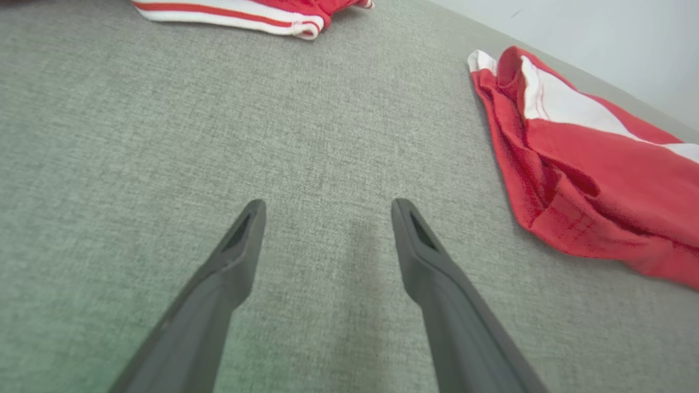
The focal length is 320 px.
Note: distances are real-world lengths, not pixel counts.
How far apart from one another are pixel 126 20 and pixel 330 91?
9.8cm

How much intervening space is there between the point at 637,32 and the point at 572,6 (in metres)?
0.133

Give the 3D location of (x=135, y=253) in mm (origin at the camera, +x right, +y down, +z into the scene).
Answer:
(-63, 17, 88)

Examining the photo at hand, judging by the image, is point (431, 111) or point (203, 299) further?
point (431, 111)

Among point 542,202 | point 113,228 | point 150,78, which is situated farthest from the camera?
point 542,202

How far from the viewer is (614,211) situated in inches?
5.91

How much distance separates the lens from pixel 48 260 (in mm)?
80

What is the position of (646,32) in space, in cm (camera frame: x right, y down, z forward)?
(50.0, -27.6, 52.7)

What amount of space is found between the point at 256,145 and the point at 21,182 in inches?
2.91

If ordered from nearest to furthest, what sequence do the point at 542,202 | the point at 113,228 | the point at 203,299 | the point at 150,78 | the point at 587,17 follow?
1. the point at 203,299
2. the point at 113,228
3. the point at 150,78
4. the point at 542,202
5. the point at 587,17

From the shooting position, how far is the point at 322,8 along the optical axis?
172 millimetres

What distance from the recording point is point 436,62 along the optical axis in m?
0.203

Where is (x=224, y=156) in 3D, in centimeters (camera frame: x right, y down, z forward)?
(-4.6, -1.5, 11.2)

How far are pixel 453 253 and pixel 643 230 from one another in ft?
0.329

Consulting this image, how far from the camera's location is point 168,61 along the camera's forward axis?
0.124m

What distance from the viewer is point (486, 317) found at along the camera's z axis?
6.8 cm

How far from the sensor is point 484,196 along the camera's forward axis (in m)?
0.151

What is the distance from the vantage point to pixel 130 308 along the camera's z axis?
8.3 cm

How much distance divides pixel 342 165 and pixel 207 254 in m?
0.061

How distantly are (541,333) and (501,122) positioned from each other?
0.107 meters

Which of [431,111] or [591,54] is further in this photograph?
[591,54]

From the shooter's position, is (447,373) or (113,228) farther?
(113,228)

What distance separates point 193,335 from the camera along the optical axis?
61 millimetres
